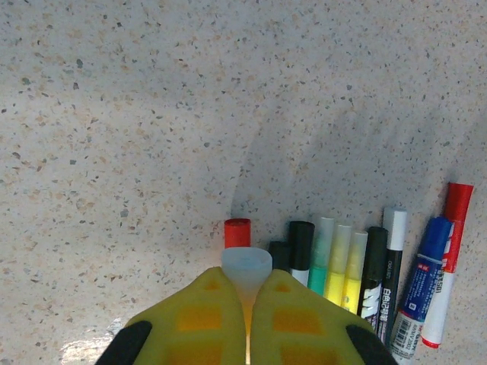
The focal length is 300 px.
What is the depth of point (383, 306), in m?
0.229
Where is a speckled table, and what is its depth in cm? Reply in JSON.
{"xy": [153, 114], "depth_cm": 16.9}
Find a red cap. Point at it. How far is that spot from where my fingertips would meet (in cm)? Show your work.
Where the fingertips would meet: at (247, 290), depth ≈ 9.3 cm
Red cap: at (237, 232), depth ≈ 18.0 cm
Forward = object depth - fingertip depth = 18.0 - 9.3 = 8.7 cm
Right of the fingertips ≈ -0.5 cm
Down from the fingertips ≈ -0.4 cm
Distance = √(forward² + right² + down²) = √(8.7² + (-0.5)² + (-0.4)²) = 8.7 cm
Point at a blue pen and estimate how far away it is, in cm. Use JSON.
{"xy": [426, 262], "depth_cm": 23.7}
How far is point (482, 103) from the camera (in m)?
0.253
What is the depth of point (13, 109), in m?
0.147
